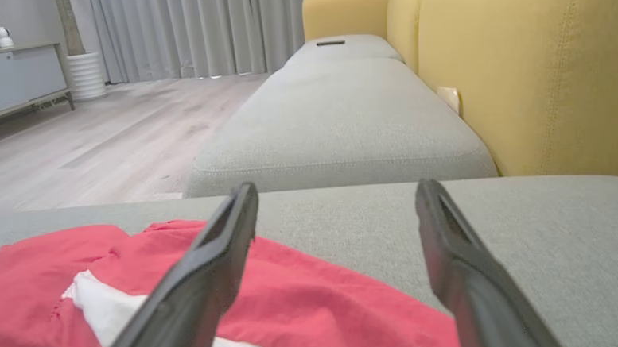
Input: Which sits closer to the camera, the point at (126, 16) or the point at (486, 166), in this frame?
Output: the point at (486, 166)
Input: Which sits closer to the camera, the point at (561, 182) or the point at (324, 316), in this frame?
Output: the point at (324, 316)
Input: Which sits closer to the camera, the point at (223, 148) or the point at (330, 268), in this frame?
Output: the point at (330, 268)
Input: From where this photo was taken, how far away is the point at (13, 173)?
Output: roughly 1774 millimeters
